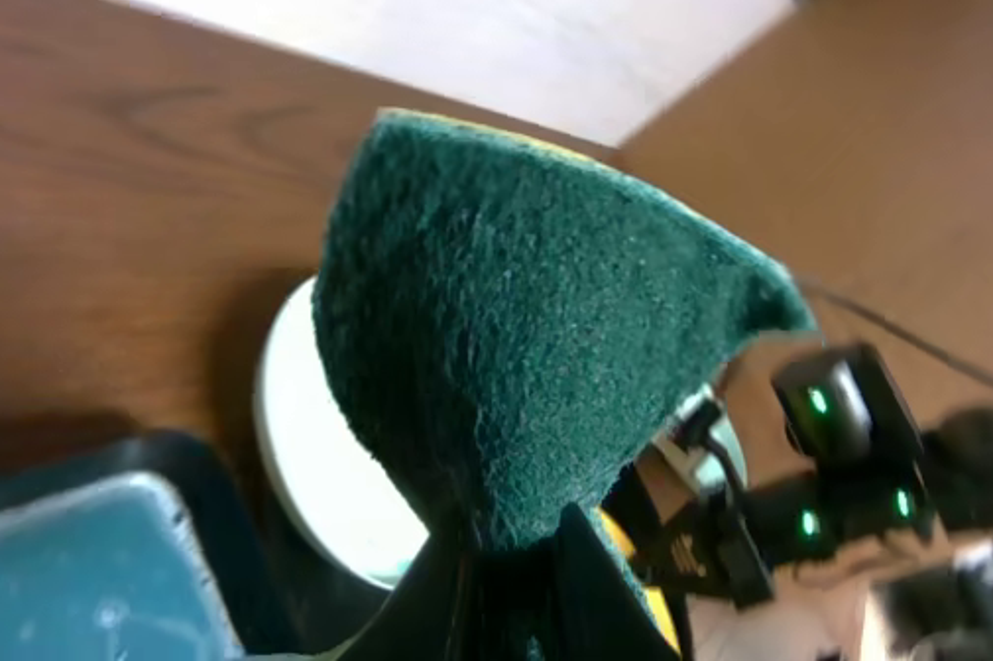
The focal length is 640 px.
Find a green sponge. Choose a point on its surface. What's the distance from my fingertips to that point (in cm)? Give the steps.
Where the fingertips would meet: pixel (505, 535), depth ≈ 9.5 cm
Green sponge: pixel (539, 303), depth ≈ 8.6 cm
Forward = object depth - fingertip depth = 8.6 - 9.5 = -0.9 cm
Right of the fingertips ≈ 0.5 cm
Down from the fingertips ≈ -3.4 cm
Straight-line distance = √(forward² + right² + down²) = √((-0.9)² + 0.5² + (-3.4)²) = 3.6 cm
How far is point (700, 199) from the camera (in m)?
1.011
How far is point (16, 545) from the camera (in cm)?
23.1
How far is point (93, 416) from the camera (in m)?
0.282
